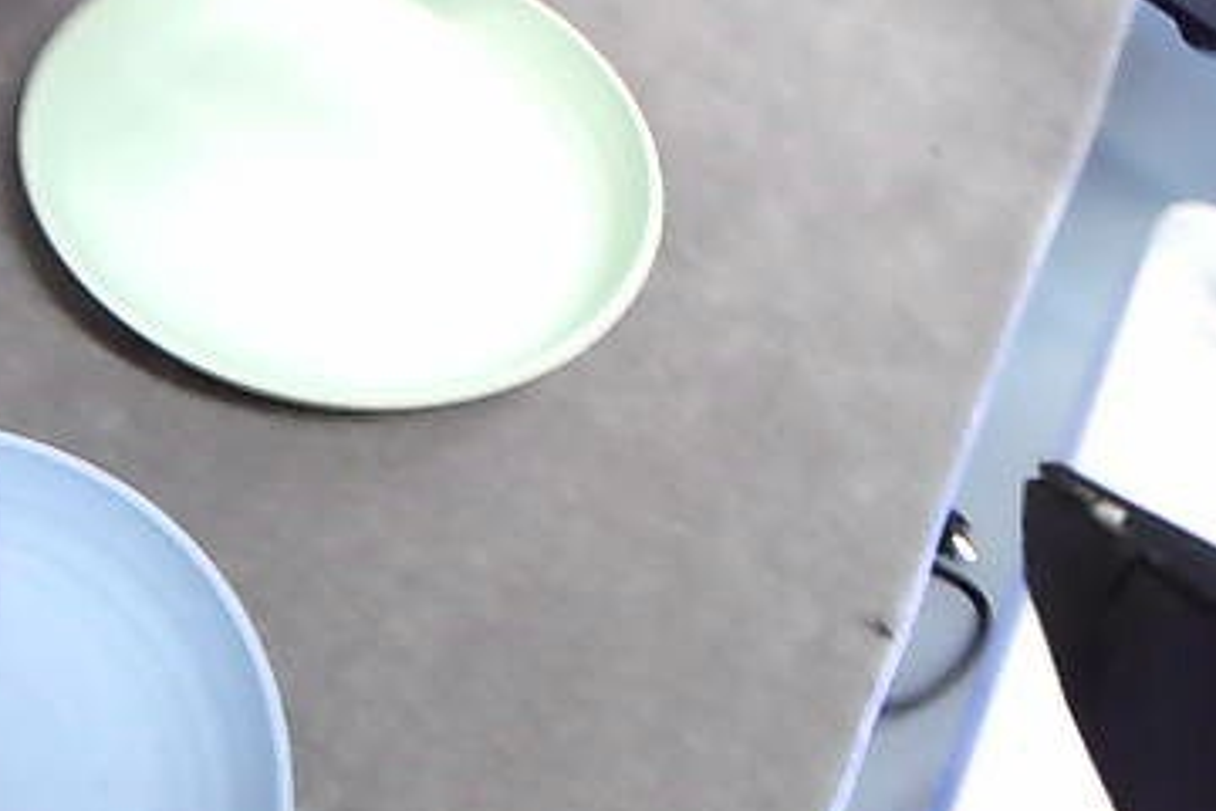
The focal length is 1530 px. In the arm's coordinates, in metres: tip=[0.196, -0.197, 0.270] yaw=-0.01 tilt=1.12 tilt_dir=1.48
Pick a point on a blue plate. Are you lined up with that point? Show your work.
Blue plate: pixel (133, 758)
Spot straight below the gripper: below the picture
Gap right in the picture ≈ -0.048 m
Gap up in the picture ≈ 0.087 m
Picture right, in the arm's axes = (cos(yaw), sin(yaw)) = (cos(-0.01), sin(-0.01)) = (1.000, -0.010)
Picture up, in the arm's axes = (-sin(yaw), cos(yaw)) = (0.010, 1.000)
Move = gap right × picture right + gap up × picture up = -0.048 × (1.000, -0.010) + 0.087 × (0.010, 1.000) = (-0.047, 0.087) m
Goal = tip + move = (0.196, -0.197) + (-0.047, 0.087) = (0.149, -0.110) m
Length of the move = √((-0.047)² + 0.087²) = 0.099 m
Lined up (within 0.02 m)? 0.099 ≥ 0.02, so no
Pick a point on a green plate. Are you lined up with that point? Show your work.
Green plate: pixel (336, 163)
Spot straight below the gripper: below the picture
Gap right in the picture ≈ -0.017 m
Gap up in the picture ≈ 0.289 m
Picture right, in the arm's axes = (cos(yaw), sin(yaw)) = (cos(-0.01), sin(-0.01)) = (1.000, -0.010)
Picture up, in the arm's axes = (-sin(yaw), cos(yaw)) = (0.010, 1.000)
Move = gap right × picture right + gap up × picture up = -0.017 × (1.000, -0.010) + 0.289 × (0.010, 1.000) = (-0.014, 0.289) m
Goal = tip + move = (0.196, -0.197) + (-0.014, 0.289) = (0.182, 0.092) m
Length of the move = √((-0.014)² + 0.289²) = 0.289 m
Lined up (within 0.02 m)? 0.289 ≥ 0.02, so no
